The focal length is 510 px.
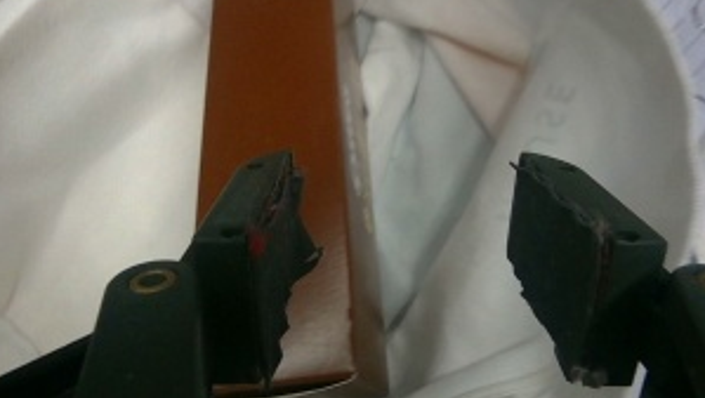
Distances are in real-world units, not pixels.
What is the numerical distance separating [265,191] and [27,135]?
17.3cm

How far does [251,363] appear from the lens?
7.8 centimetres

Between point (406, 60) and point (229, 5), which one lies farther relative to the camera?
point (406, 60)

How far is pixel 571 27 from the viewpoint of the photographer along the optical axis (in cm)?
18.2

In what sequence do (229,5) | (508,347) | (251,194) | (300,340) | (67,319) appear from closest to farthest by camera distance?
(251,194)
(300,340)
(508,347)
(229,5)
(67,319)

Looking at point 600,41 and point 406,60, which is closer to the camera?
point 600,41

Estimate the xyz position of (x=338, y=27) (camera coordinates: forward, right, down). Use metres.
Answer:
(0.185, -0.005, -0.063)

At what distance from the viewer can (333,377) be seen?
0.425 ft

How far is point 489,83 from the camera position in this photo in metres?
0.22

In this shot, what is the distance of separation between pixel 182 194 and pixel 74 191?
0.05 metres

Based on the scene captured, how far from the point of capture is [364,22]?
0.826ft

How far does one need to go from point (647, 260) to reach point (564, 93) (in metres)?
0.12

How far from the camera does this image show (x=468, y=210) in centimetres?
18.3

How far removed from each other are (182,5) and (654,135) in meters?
0.21

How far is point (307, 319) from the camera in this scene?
5.39 inches

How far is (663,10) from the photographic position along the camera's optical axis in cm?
24.4

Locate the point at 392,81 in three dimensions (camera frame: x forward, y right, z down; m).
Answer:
(0.235, 0.019, -0.055)

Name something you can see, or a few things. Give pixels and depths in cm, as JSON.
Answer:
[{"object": "bag", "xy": [36, 130], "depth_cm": 21.2}, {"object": "box", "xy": [279, 107], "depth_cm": 16.8}]
